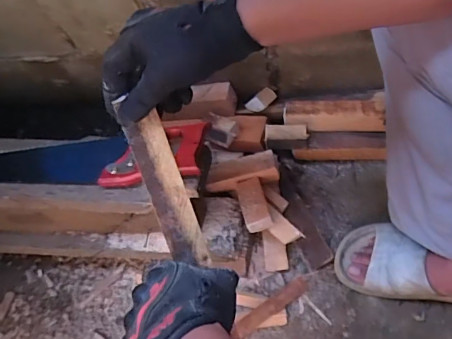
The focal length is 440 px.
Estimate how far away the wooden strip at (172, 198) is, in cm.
45.9
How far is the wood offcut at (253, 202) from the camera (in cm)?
72.3
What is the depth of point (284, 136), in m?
0.755
